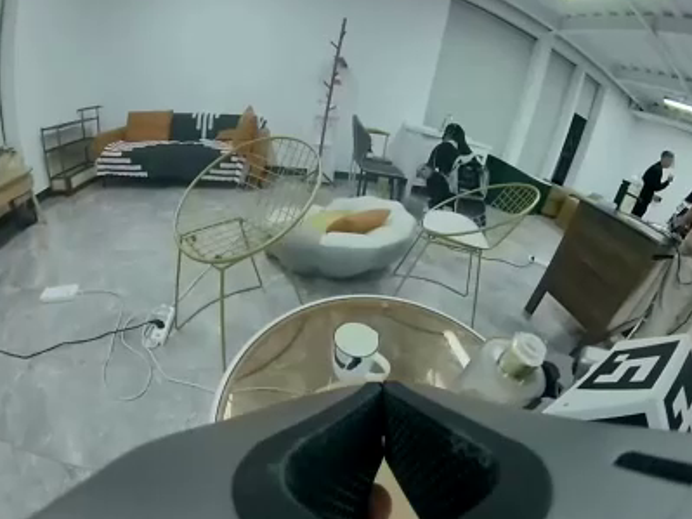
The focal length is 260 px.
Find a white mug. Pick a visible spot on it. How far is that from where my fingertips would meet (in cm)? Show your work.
Where the fingertips would meet: pixel (397, 378), depth ~ 11.0 cm
White mug: pixel (356, 360), depth ~ 39.0 cm
Forward = object depth - fingertip depth = 39.0 - 11.0 = 28.0 cm
Right of the fingertips ~ -4.3 cm
Down from the fingertips ~ 10.5 cm
Straight-line distance = sqrt(forward**2 + right**2 + down**2) = sqrt(28.0**2 + (-4.3)**2 + 10.5**2) = 30.2 cm
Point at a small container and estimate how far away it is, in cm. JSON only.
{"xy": [507, 368], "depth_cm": 19.9}
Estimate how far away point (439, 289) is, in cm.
154.8
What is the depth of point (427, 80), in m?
2.807
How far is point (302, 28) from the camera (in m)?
2.156
